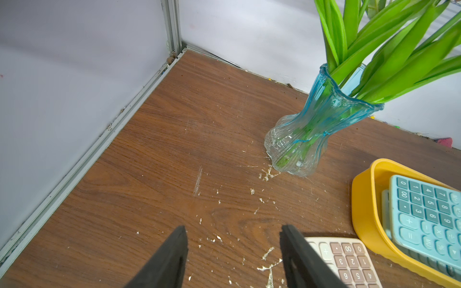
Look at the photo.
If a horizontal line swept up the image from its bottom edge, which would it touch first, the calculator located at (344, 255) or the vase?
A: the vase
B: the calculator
B: the calculator
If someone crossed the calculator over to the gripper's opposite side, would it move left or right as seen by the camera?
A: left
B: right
A: left
